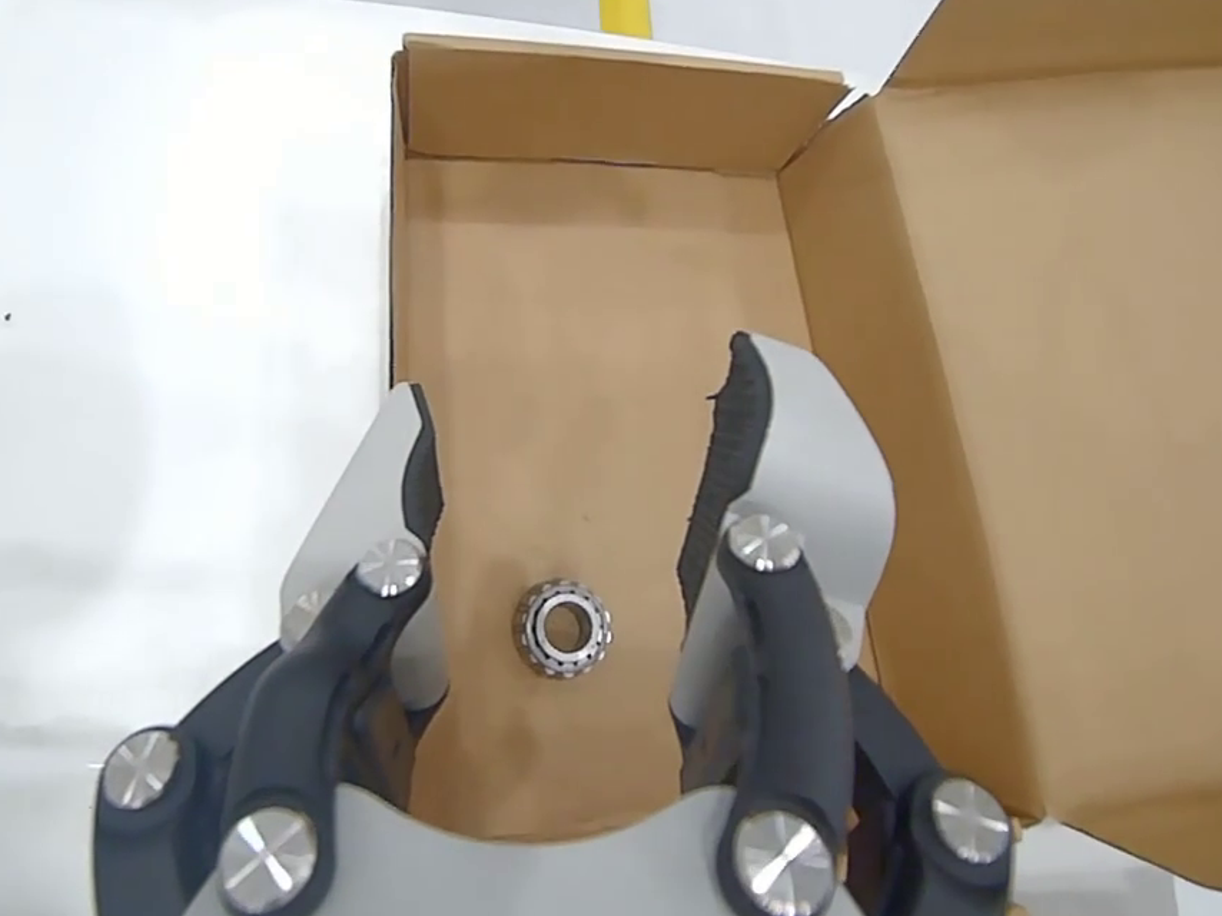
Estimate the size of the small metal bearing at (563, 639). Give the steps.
True size ≈ 3.6 cm
Endpoints: (563, 580), (563, 679)
Size in the image = 679 − 580 = 99 px
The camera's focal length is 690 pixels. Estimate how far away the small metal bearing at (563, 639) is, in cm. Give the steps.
Depth = focal length × true size ÷ size in the image = 690 × 3.6 ÷ 99 = 25.1 cm
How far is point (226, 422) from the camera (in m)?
0.284
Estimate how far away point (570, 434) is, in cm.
30.2
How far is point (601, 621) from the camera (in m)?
0.264
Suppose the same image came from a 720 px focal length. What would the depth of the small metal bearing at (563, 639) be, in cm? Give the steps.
Depth = focal length × true size ÷ size in the image = 720 × 3.6 ÷ 99 = 26.2 cm
